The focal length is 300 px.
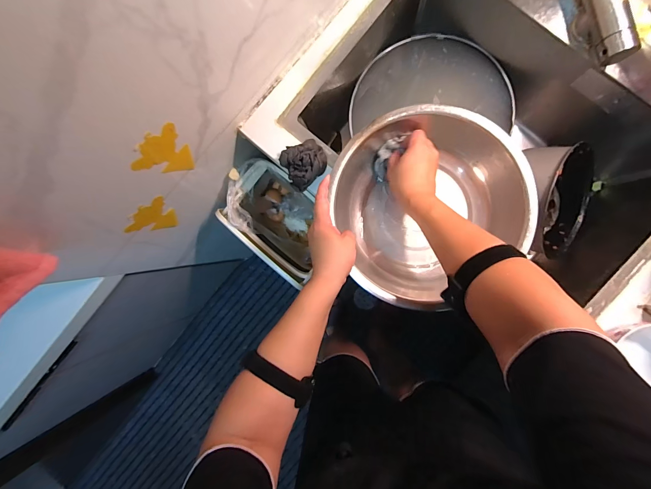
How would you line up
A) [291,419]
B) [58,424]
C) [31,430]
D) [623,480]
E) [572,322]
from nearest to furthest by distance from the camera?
[623,480]
[572,322]
[291,419]
[31,430]
[58,424]

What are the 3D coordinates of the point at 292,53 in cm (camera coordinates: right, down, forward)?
(-5.5, -31.8, 50.3)

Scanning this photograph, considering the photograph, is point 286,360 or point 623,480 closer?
point 623,480

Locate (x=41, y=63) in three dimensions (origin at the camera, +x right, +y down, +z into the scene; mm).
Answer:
(-225, -143, 239)

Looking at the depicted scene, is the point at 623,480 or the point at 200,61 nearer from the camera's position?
the point at 623,480

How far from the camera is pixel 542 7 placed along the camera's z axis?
47.4 centimetres

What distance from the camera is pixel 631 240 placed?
0.49 m

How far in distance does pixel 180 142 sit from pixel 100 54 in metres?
0.17

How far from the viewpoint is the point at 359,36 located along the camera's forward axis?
51.5 centimetres

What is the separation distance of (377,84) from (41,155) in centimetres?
55.6

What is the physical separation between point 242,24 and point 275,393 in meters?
0.44

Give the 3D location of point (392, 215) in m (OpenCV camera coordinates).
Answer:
(0.110, -0.047, 0.496)

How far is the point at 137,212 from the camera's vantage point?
46.7cm

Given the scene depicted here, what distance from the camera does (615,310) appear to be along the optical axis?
492 millimetres

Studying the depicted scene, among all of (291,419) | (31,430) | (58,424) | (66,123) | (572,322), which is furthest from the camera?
(58,424)

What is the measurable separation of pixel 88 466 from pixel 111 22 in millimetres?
1839

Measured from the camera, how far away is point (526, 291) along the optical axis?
0.26m

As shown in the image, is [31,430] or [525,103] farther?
[31,430]

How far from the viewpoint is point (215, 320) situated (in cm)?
131.2

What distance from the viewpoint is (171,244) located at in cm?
65.2

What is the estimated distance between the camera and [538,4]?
47.8 centimetres

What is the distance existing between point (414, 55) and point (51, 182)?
2.071 ft

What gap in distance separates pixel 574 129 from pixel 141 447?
6.364ft
